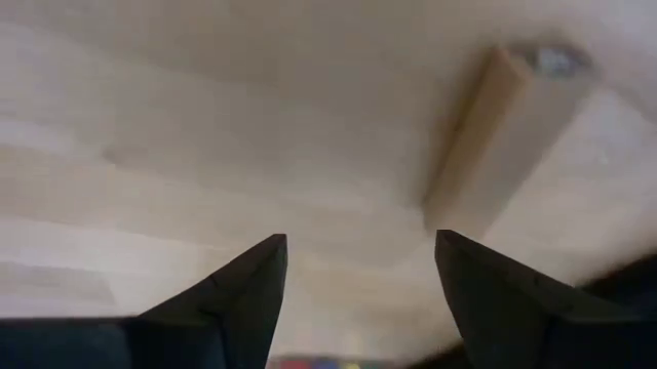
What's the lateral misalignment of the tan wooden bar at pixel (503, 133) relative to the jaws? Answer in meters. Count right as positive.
+0.040
